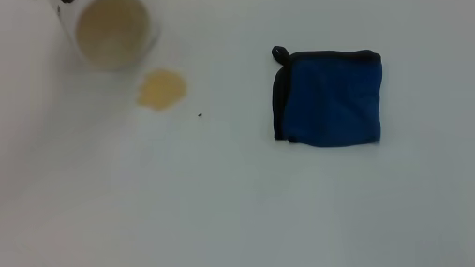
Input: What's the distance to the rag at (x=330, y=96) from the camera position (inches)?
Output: 22.8 inches
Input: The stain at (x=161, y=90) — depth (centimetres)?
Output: 60.7 centimetres
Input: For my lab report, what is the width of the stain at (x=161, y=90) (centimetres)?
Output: 5.0 centimetres
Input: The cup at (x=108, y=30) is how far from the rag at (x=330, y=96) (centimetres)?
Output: 25.1 centimetres
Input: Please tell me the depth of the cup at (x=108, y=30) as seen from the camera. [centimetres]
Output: 61.7 centimetres
